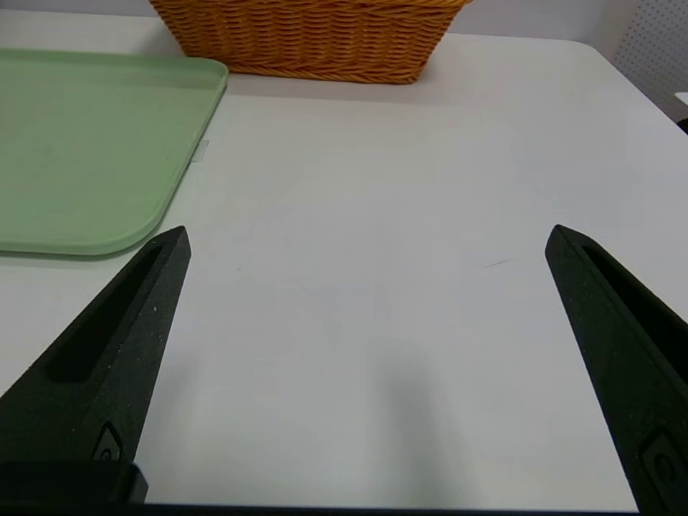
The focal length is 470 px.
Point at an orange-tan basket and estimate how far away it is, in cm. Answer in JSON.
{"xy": [333, 40], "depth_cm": 40.7}
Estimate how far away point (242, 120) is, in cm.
36.7
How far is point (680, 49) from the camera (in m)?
1.297
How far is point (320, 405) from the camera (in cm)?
19.5
